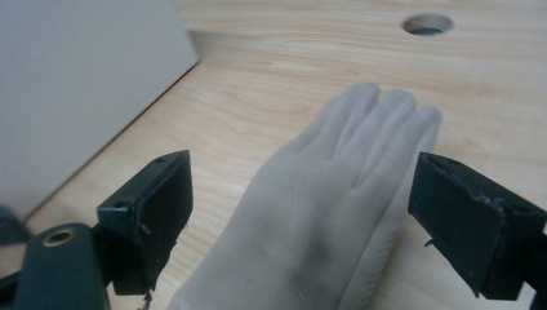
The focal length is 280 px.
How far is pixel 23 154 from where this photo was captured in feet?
0.731

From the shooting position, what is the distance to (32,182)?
0.764ft

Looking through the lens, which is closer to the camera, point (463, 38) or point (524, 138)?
point (524, 138)

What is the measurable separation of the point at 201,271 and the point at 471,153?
0.619 ft

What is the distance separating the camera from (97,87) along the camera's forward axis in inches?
10.09

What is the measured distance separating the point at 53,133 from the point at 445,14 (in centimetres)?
41.1

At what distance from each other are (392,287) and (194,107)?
23.7 centimetres

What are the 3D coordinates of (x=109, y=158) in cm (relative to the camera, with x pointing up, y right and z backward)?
(-0.3, -15.7, -26.7)

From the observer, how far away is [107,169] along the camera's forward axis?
0.843 feet

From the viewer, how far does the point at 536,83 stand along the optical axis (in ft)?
0.723

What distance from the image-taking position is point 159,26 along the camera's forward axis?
11.51 inches

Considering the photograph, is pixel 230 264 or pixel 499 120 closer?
pixel 230 264

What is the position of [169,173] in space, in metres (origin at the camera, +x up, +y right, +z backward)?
(-0.005, -0.030, -0.081)

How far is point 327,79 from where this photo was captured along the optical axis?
27.8 cm

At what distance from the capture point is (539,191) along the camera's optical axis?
16.5 cm

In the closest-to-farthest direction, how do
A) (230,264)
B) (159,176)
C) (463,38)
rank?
1. (159,176)
2. (230,264)
3. (463,38)

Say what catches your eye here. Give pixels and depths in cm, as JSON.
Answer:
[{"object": "white box", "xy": [78, 84], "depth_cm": 24.2}, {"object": "glove", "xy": [329, 213], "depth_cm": 14.0}]

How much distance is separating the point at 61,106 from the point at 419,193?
0.902ft
